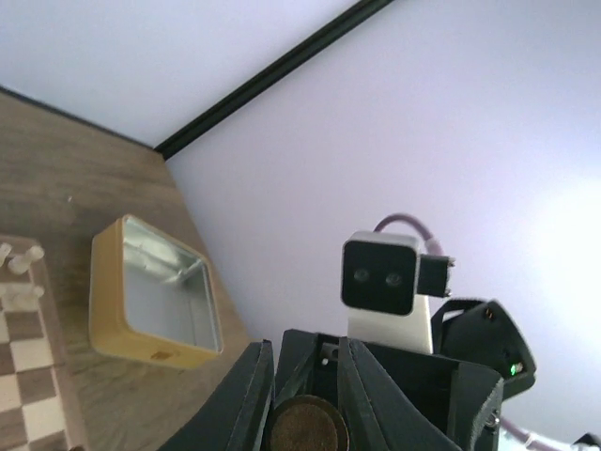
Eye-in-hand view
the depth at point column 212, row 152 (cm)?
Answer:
Looks like 86.5cm.
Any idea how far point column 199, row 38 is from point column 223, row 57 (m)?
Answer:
~0.079m
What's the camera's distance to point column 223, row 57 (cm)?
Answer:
Looks like 72.0cm.
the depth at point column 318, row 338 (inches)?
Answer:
Somewhere near 8.1in.
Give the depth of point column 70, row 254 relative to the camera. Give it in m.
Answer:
Its depth is about 0.467m.
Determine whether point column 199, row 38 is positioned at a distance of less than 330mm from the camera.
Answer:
No
